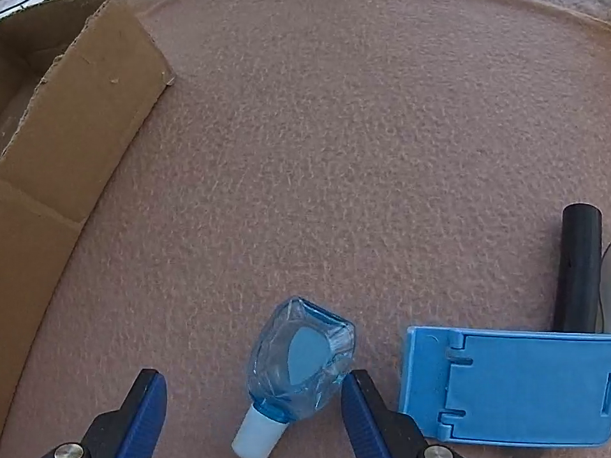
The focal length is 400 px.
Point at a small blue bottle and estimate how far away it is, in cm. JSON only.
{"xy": [301, 358], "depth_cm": 11.3}
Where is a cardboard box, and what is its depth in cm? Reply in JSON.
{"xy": [25, 133], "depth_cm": 12.7}
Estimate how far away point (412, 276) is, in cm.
12.8
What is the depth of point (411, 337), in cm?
10.8
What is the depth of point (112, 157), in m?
0.177
